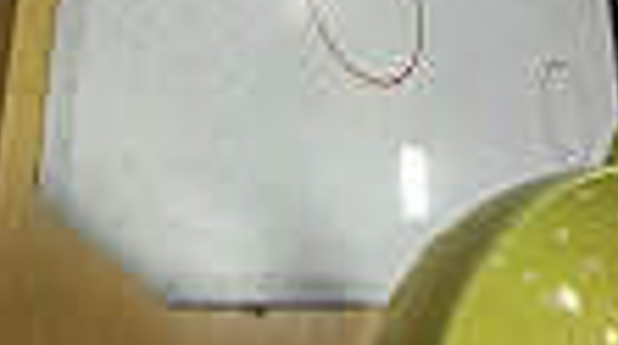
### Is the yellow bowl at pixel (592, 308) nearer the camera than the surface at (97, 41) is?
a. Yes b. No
a

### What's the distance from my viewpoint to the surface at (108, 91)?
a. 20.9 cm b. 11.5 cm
a

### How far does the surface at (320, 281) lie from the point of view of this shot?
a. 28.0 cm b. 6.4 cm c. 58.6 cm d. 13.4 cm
a

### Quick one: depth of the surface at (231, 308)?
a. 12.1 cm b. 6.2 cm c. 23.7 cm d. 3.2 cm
c

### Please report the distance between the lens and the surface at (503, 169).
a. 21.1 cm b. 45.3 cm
b

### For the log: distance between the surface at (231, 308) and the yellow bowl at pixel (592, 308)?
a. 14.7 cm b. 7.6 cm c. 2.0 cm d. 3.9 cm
a

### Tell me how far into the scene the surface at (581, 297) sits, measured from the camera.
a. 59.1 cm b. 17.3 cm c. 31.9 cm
b

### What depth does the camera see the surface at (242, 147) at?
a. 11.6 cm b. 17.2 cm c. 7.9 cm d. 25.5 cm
d

